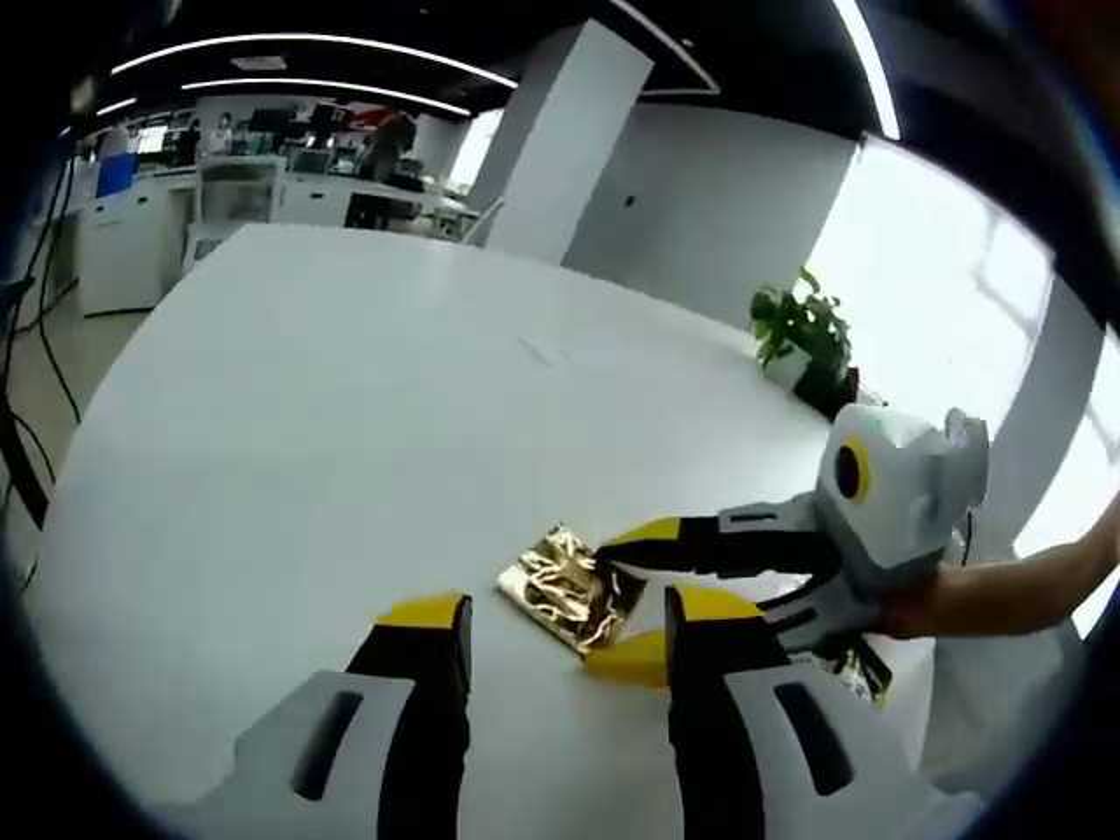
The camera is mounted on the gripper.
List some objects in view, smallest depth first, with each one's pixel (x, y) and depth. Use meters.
1. green potted plant: [798, 336]; 0.871 m
2. white cabinet: [301, 203]; 1.300 m

